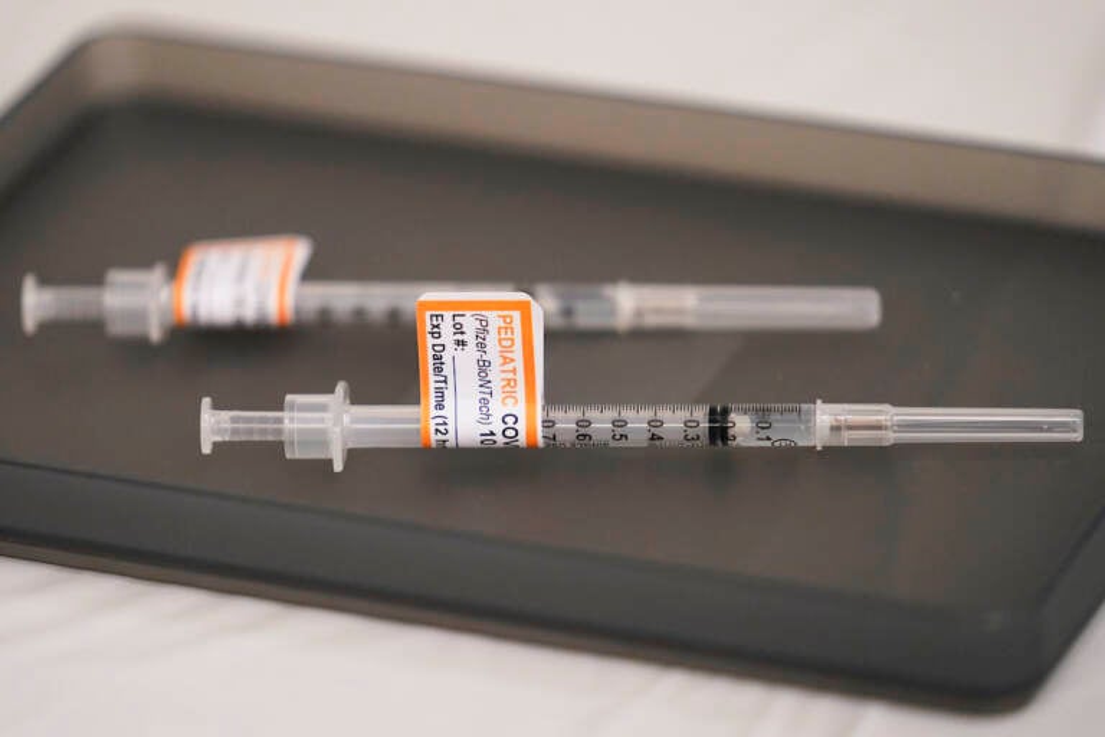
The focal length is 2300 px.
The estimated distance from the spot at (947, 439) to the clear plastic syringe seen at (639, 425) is 5.0 cm.
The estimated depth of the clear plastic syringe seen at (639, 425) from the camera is 37.4 cm.
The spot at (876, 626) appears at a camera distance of 34.4 cm.
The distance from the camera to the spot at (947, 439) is 37.2 cm.
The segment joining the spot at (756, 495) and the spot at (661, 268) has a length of 6.6 cm.
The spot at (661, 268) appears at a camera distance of 41.9 cm.
